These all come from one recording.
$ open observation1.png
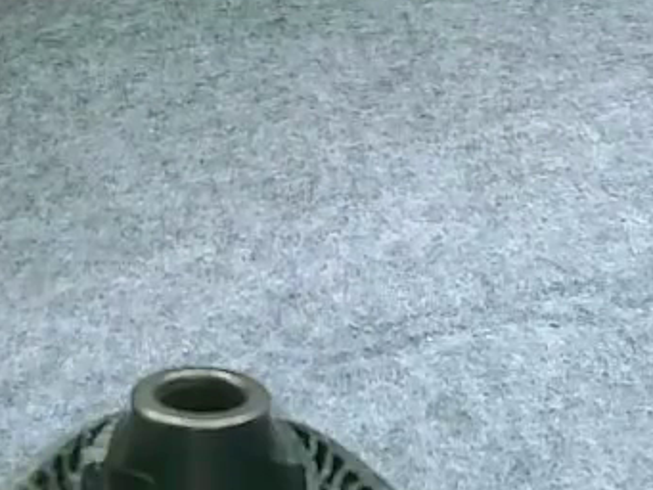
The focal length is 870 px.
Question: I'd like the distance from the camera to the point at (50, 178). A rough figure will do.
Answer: Approx. 11 inches.

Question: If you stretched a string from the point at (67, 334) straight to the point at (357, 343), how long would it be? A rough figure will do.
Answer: Approx. 3 inches.

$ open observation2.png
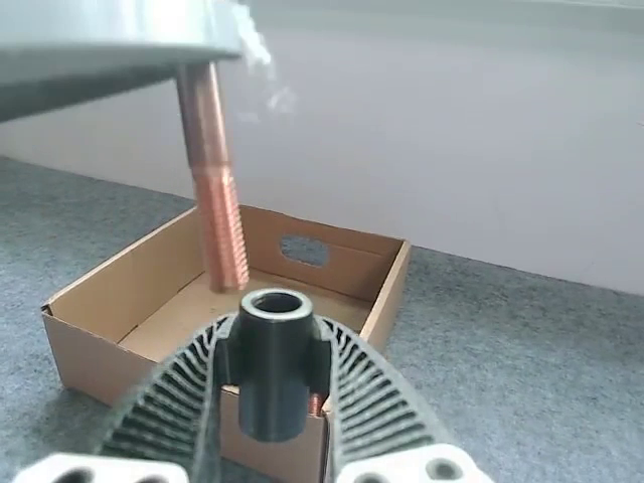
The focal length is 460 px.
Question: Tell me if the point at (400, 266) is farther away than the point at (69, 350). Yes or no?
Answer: Yes.

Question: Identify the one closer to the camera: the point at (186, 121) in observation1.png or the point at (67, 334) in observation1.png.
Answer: The point at (67, 334) in observation1.png.

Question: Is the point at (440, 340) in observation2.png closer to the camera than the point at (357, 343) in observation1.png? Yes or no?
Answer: No.

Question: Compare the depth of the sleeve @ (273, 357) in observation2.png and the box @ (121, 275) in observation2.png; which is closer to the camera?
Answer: The sleeve.

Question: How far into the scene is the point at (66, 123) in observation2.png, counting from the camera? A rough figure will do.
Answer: Approx. 24 inches.

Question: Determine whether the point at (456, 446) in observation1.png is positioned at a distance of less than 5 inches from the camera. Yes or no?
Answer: No.

